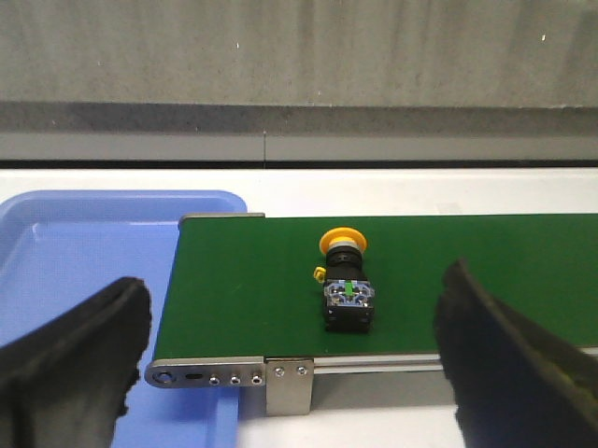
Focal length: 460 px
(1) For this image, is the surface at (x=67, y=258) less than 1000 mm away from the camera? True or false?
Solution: true
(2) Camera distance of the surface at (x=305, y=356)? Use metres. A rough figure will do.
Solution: 0.32 m, roughly.
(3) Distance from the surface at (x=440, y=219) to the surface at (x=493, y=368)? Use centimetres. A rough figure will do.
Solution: Around 36 cm, point to point.
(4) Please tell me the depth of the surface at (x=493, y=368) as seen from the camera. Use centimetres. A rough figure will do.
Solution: Around 9 cm.
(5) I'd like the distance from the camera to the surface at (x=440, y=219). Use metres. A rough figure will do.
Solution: About 0.44 m.
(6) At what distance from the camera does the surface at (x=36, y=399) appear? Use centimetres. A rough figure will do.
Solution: The surface at (x=36, y=399) sits about 7 cm away.
